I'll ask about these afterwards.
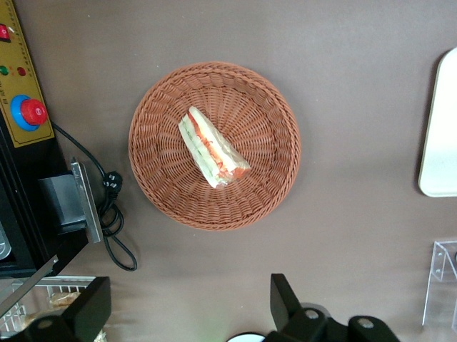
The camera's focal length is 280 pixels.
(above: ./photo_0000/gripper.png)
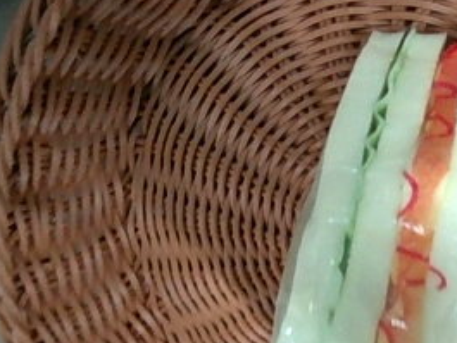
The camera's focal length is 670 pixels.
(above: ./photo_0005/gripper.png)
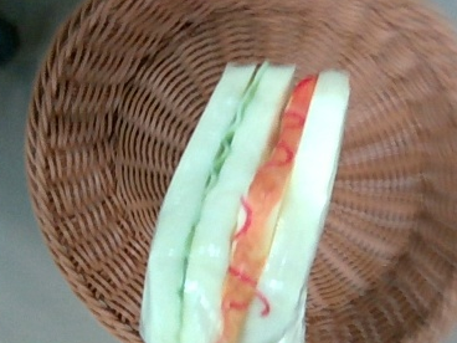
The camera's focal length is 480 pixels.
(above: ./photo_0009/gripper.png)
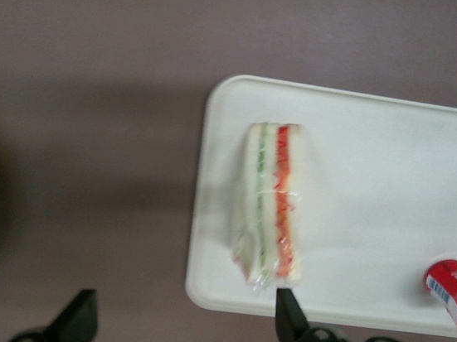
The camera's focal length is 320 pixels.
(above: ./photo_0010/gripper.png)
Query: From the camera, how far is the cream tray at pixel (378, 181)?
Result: 33.8 centimetres
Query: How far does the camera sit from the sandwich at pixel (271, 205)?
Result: 26.2 centimetres
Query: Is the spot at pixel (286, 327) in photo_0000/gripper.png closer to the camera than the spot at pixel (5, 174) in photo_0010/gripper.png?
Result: yes
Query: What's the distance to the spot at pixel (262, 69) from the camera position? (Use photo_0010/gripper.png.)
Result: 30.8 centimetres
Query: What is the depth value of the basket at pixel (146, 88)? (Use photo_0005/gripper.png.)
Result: 25.9 centimetres
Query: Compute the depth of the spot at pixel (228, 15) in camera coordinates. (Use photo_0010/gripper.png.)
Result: 29.5 centimetres
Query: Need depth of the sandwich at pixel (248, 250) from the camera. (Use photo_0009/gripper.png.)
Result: 12.9 centimetres
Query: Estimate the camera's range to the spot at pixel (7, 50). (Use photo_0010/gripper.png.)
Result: 30.4 centimetres
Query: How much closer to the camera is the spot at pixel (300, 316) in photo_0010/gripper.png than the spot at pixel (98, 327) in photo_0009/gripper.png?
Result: 28.2 centimetres
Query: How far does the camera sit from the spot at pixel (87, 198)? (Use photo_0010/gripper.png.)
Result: 34.5 centimetres
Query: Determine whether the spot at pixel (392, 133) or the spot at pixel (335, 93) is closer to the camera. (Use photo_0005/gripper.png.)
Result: the spot at pixel (392, 133)
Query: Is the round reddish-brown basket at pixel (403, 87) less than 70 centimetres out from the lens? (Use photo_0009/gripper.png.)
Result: yes
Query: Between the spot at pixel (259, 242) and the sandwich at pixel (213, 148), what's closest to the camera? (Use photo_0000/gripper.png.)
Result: the sandwich at pixel (213, 148)
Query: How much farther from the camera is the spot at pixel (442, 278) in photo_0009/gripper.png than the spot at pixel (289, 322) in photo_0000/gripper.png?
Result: 17.1 centimetres
